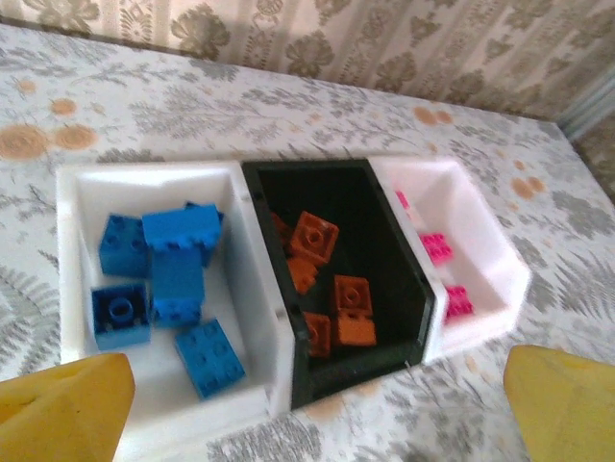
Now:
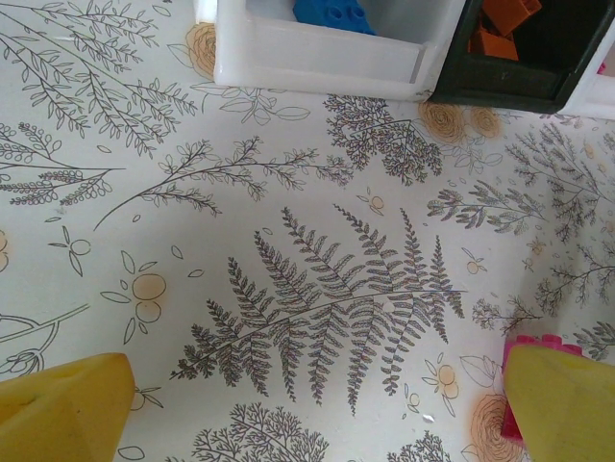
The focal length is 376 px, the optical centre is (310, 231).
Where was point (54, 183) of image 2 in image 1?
out of view
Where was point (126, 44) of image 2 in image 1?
hidden
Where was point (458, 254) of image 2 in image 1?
out of view
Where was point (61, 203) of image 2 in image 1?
out of view
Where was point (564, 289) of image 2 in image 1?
out of view
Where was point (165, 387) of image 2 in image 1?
out of view
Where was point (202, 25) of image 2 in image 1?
hidden
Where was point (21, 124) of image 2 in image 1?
out of view
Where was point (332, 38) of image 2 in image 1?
[185, 418]
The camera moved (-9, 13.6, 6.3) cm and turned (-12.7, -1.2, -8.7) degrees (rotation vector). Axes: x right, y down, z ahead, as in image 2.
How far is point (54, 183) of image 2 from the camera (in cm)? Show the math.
Match in image 1: out of view, so can't triangulate
Depth ≈ 15.0 cm
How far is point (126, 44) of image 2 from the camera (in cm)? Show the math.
Match in image 1: hidden, so can't triangulate
Depth ≈ 17.9 cm
